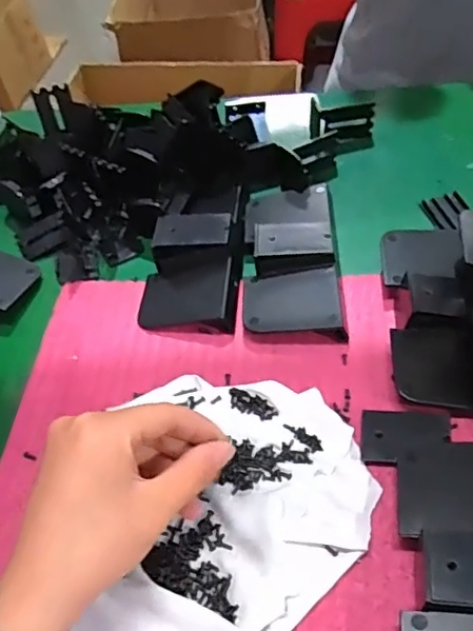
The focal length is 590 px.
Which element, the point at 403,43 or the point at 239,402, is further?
the point at 403,43

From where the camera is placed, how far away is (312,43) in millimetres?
1624

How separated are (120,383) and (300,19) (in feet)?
4.780

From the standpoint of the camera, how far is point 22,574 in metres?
0.258

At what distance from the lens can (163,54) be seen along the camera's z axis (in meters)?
1.601

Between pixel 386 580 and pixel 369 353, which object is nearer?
pixel 386 580

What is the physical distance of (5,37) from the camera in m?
2.170

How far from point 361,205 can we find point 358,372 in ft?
0.609

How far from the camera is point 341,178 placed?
547 millimetres

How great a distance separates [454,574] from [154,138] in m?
0.434

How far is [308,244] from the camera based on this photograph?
17.72 inches

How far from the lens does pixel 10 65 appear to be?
223.5 centimetres

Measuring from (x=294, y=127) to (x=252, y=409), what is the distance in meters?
0.325

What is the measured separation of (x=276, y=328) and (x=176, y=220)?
0.128 meters

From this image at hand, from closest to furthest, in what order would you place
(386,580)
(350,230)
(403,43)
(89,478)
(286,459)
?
(89,478)
(386,580)
(286,459)
(350,230)
(403,43)

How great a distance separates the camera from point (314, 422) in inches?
14.69

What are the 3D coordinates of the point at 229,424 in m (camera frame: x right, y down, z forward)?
(-0.005, 0.071, 0.380)

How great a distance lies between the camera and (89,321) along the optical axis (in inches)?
18.16

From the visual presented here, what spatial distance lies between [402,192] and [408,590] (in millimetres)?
349

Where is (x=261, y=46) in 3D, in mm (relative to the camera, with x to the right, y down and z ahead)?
(72, -688, 1624)

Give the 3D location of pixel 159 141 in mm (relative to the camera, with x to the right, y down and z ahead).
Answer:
(-65, -149, 546)

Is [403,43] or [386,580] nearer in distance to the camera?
[386,580]

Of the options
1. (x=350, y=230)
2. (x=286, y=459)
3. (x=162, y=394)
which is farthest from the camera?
(x=350, y=230)
